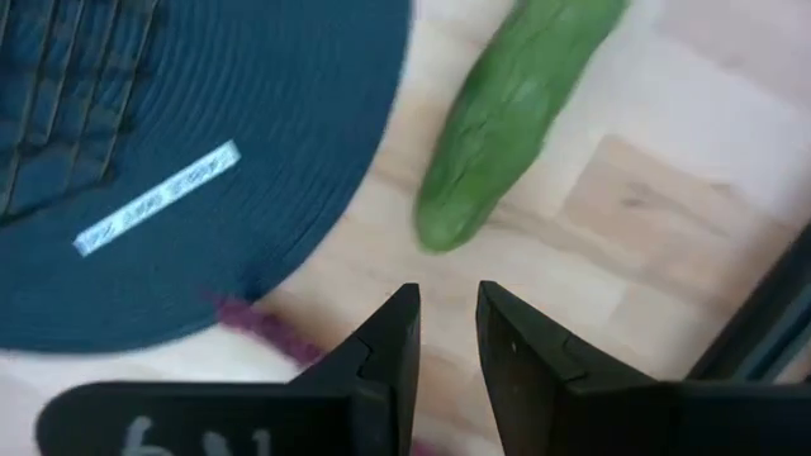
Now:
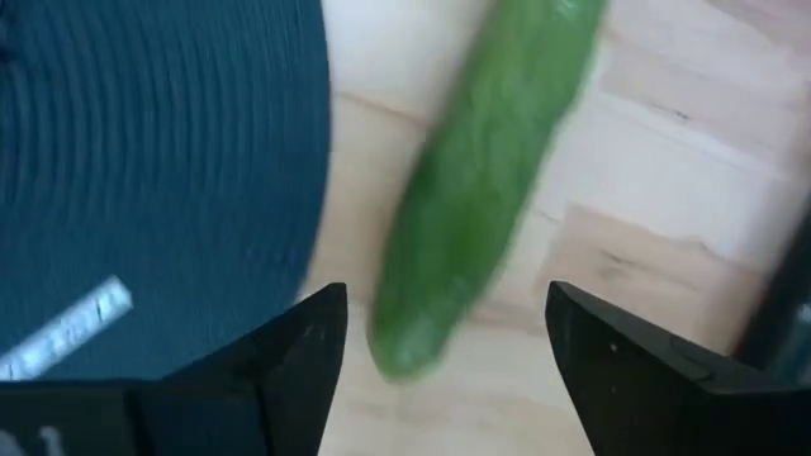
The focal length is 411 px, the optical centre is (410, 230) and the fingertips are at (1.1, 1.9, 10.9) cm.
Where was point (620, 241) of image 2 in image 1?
[649, 176]
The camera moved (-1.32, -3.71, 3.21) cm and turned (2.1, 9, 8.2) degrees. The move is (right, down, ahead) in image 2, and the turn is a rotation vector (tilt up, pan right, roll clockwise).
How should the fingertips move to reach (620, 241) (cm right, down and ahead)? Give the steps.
Same point in image 1: (649, 176)
Lens distortion: small
Without the rotation = (649, 176) rotated by (-2.1, -9, -8.2) degrees = (560, 168)
Parallax in y = 168 - 241 = -73 px
Pixels from centre = 168 - 230 = -62 px
Depth = (focal length · move down - pixels from centre · move ahead) / parallax = (411 · (-3.71) - (-62) · 3.21) / (-73) = (-1524.81 - (-199.02)) / (-73) = -1325.79 / (-73) = 18.2 cm
Right of the camera = (x - centre x) · depth / focal length = (620 - 410) · 18.2 / 411 = 9.3 cm
Down from the camera = (y - centre y) · depth / focal length = (241 - 230) · 18.2 / 411 = 0.5 cm
From the fingertips = (right, down, depth) - fingertips = (9.3, 0.5, 18.2) - (1.1, 1.9, 10.9) = (8.2, -1.4, 7.3) cm
Between the fingers? no
